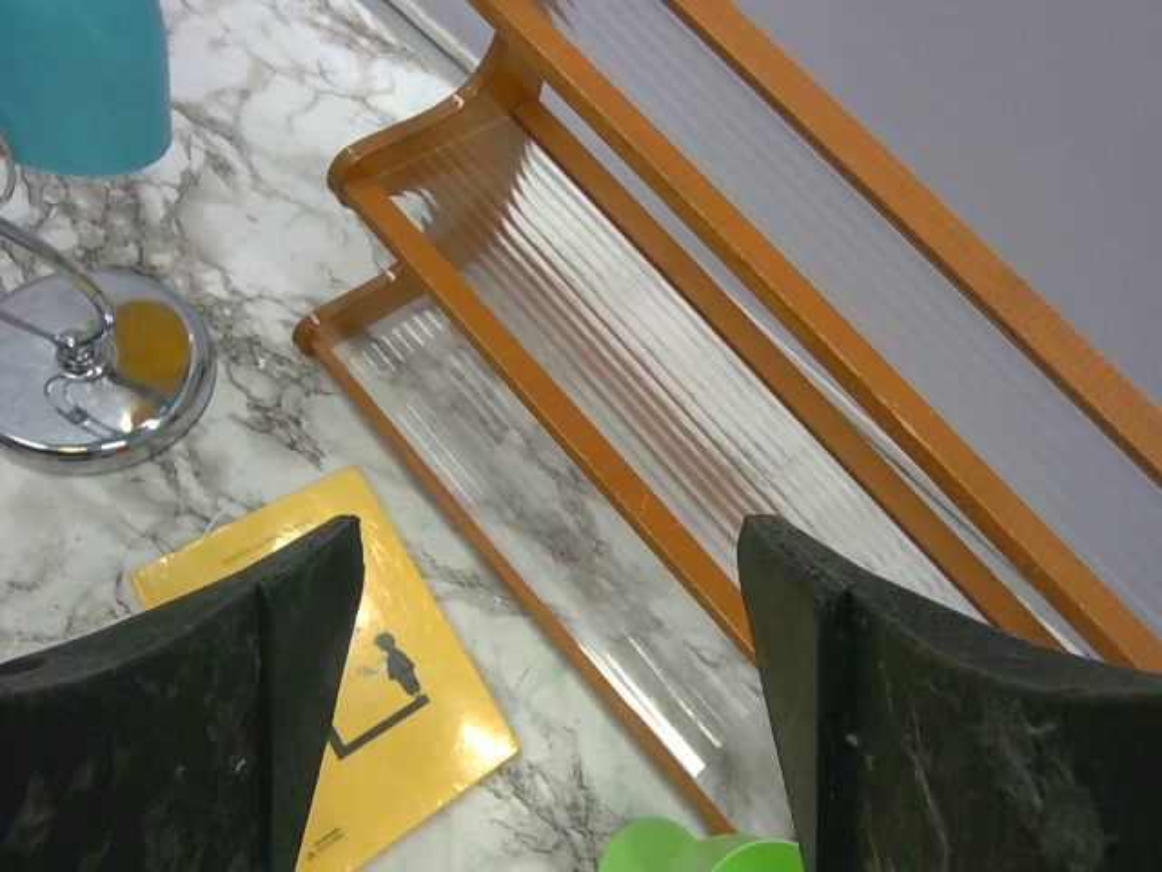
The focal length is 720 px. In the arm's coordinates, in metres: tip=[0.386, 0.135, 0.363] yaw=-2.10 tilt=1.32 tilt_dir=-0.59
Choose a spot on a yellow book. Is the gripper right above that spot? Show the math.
Yellow book: pixel (422, 731)
Spot straight below the gripper: (438, 690)
Gap right in the picture ≈ -0.007 m
Gap up in the picture ≈ -0.023 m
Picture right, in the arm's axes = (cos(yaw), sin(yaw)) = (cos(-2.10), sin(-2.10)) = (-0.505, -0.863)
Picture up, in the arm's axes = (-sin(yaw), cos(yaw)) = (0.863, -0.505)
Move = gap right × picture right + gap up × picture up = -0.007 × (-0.505, -0.863) + (-0.023) × (0.863, -0.505) = (-0.016, 0.018) m
Target = tip + move = (0.386, 0.135) + (-0.016, 0.018) = (0.370, 0.153) m
Distance to move = √((-0.016)² + 0.018²) = 0.024 m
Lined up (within 0.02 m)? 0.024 ≥ 0.02, so no
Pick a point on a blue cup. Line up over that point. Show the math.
Blue cup: pixel (82, 62)
Spot straight below the gripper: (438, 690)
Gap right in the picture ≈ -0.173 m
Gap up in the picture ≈ 0.212 m
Picture right, in the arm's axes = (cos(yaw), sin(yaw)) = (cos(-2.10), sin(-2.10)) = (-0.505, -0.863)
Picture up, in the arm's axes = (-sin(yaw), cos(yaw)) = (0.863, -0.505)
Move = gap right × picture right + gap up × picture up = -0.173 × (-0.505, -0.863) + 0.212 × (0.863, -0.505) = (0.270, 0.042) m
Target = tip + move = (0.386, 0.135) + (0.270, 0.042) = (0.656, 0.177) m
Distance to move = √(0.270² + 0.042²) = 0.273 m
Lined up already (within 0.02 m)? 0.273 ≥ 0.02, so no
